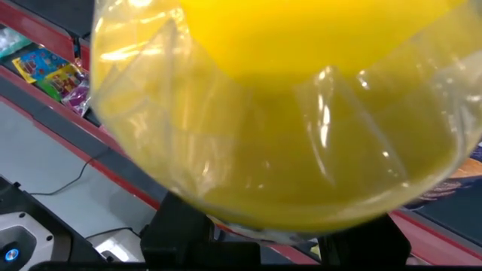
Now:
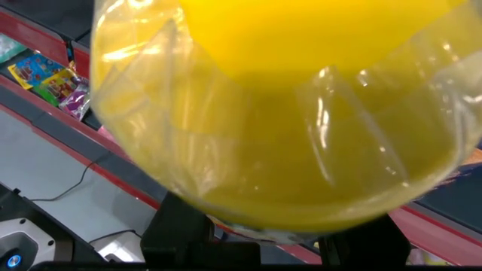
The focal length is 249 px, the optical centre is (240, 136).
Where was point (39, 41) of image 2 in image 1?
[45, 36]
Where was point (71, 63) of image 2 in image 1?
[77, 59]
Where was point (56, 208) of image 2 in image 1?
[54, 203]
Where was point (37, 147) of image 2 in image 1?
[37, 141]
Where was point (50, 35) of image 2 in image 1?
[57, 30]
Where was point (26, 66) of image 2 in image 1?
[31, 60]
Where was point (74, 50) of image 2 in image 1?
[80, 47]
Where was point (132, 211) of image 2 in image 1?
[130, 208]
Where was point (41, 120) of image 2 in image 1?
[42, 114]
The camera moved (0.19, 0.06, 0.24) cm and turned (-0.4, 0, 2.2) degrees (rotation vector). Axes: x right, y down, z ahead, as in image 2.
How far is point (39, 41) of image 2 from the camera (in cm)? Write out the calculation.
Match in image 1: (45, 36)
Lens distortion: small
Without the rotation = (45, 36) rotated by (0.4, 0, -2.2) degrees = (41, 42)
Shift in x = 41 - 39 = 2 px, too small to triangulate
Depth ≈ 37.7 cm
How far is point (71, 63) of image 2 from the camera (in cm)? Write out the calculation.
Match in image 1: (77, 59)
Lens distortion: small
Without the rotation = (77, 59) rotated by (0.4, 0, -2.2) degrees = (74, 63)
Shift in x = 74 - 71 = 3 px, too small to triangulate
Depth ≈ 36.9 cm
